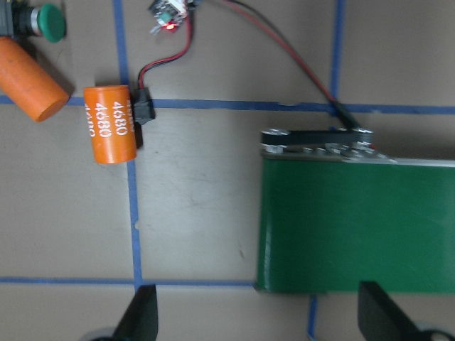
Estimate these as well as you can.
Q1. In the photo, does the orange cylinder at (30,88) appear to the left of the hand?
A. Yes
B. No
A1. A. Yes

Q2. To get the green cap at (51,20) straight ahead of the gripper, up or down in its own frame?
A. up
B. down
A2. A. up

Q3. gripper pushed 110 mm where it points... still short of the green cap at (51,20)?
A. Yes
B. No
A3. A. Yes

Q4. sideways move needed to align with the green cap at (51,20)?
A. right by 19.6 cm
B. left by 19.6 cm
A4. B. left by 19.6 cm

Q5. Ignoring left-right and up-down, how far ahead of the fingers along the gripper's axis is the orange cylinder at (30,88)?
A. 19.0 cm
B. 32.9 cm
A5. A. 19.0 cm

